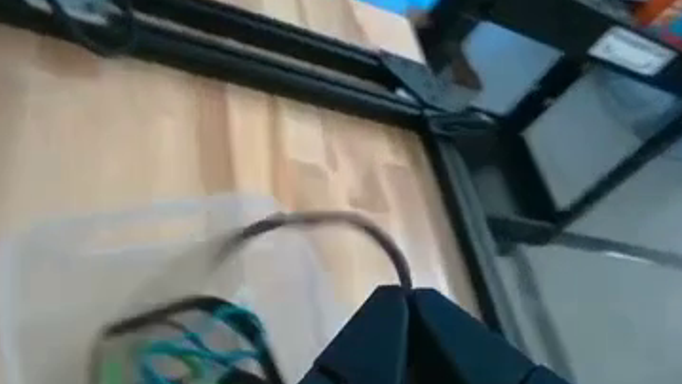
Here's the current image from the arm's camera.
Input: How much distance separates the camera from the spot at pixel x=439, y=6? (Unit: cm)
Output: About 109.2 centimetres.
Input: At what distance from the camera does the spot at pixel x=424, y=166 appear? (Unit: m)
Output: About 0.542 metres.
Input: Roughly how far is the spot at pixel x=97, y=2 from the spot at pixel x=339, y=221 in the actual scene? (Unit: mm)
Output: About 221 millimetres.
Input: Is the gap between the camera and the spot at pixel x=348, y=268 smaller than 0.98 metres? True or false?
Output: True.
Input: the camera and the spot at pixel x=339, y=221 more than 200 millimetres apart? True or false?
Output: True.
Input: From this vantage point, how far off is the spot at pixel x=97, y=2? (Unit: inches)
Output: About 16.7 inches.
